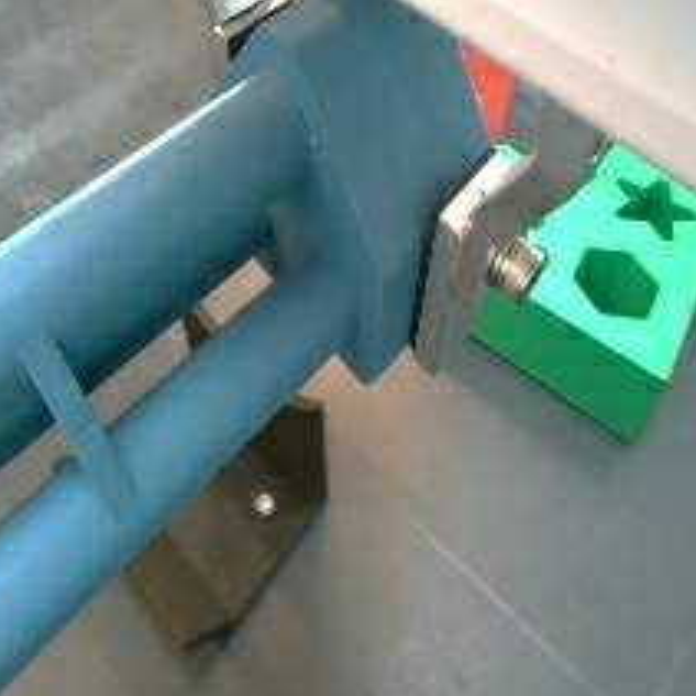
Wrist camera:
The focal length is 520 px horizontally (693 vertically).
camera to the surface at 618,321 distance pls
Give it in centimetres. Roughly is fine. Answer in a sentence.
It's 32 cm away.
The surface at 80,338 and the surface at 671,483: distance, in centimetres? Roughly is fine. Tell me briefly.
Straight line: 34 cm.
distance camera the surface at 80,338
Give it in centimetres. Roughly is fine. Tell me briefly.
About 10 cm from the camera.
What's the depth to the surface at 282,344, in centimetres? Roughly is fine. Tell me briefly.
12 cm or so.
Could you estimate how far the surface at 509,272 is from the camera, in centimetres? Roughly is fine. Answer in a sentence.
That's 12 cm.
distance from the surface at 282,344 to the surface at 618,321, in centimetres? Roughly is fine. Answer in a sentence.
It comes to 27 cm.
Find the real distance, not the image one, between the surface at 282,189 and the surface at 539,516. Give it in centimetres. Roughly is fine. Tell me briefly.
About 25 cm, straight-line.
